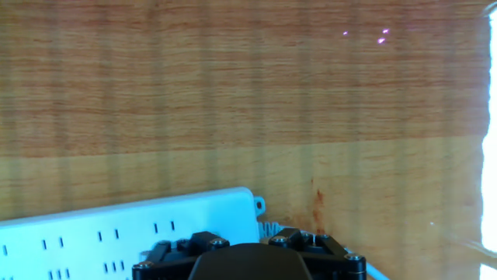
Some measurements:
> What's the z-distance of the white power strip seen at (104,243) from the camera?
26.7 centimetres
